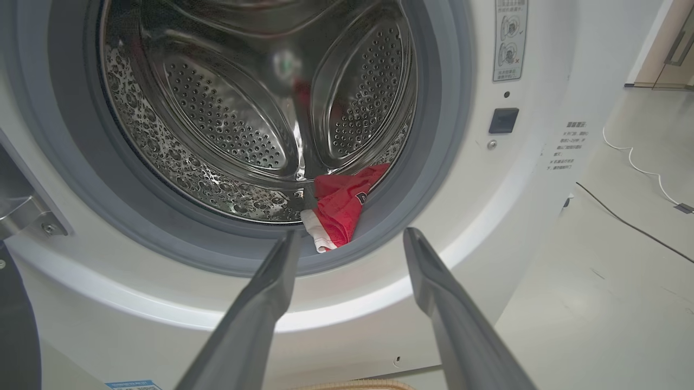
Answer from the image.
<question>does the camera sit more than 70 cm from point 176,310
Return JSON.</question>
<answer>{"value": false}</answer>
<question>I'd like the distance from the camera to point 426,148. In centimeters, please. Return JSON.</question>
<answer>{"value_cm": 22.8}</answer>
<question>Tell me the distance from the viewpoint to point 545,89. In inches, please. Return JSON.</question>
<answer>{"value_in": 7.8}</answer>
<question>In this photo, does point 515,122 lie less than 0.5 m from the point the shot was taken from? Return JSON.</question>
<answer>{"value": true}</answer>
